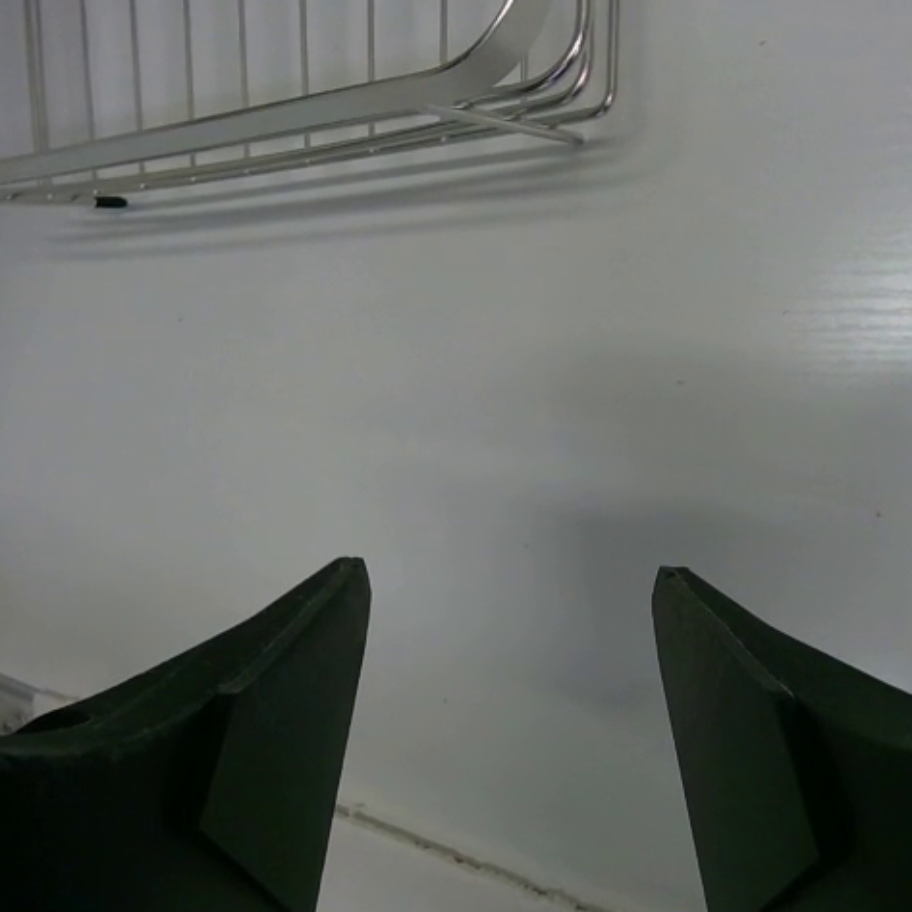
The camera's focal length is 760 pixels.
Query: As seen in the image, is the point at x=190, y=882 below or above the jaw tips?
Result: below
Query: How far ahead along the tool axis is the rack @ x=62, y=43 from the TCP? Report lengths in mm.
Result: around 310 mm
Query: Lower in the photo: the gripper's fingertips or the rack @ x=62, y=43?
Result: the gripper's fingertips
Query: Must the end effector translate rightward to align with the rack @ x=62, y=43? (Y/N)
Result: N
